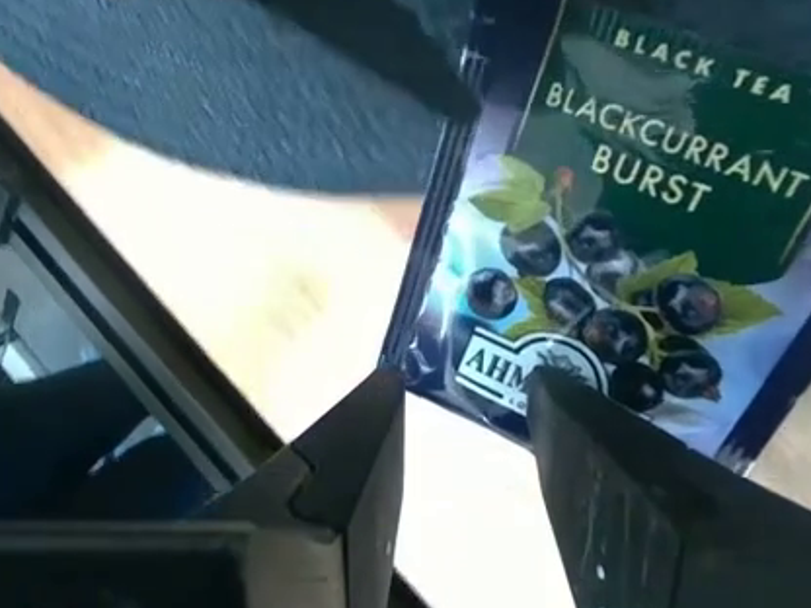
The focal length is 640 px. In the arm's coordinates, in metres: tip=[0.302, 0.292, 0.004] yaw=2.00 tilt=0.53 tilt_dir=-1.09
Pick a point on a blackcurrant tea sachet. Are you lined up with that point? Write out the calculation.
Blackcurrant tea sachet: at (687, 195)
Where the gripper would land: (488, 382)
Error right in the image ≈ 0.026 m
Error up in the image ≈ 0.036 m
Image right, in the arm's axes = (cos(yaw), sin(yaw)) = (cos(2.00), sin(2.00)) = (-0.416, 0.909)
Image up, in the arm's axes = (-sin(yaw), cos(yaw)) = (-0.909, -0.416)
Move = error right × image right + error up × image up = 0.026 × (-0.416, 0.909) + 0.036 × (-0.909, -0.416) = (-0.044, 0.009) m
Target = tip + move = (0.302, 0.292) + (-0.044, 0.009) = (0.258, 0.301) m
Distance to move = √((-0.044)² + 0.009²) = 0.045 m
Lined up (within 0.02 m)? 0.045 ≥ 0.02, so no
